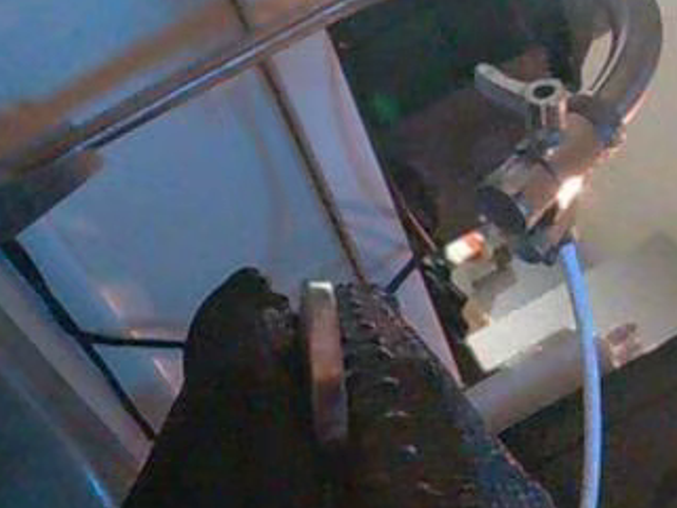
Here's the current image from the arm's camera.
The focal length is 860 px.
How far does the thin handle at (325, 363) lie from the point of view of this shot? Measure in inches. 2.9 in
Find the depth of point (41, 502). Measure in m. 0.464 m
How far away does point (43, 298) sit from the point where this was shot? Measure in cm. 50.3 cm
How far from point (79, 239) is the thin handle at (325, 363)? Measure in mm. 469 mm
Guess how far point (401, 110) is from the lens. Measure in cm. 61.3 cm
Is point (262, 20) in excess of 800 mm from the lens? no
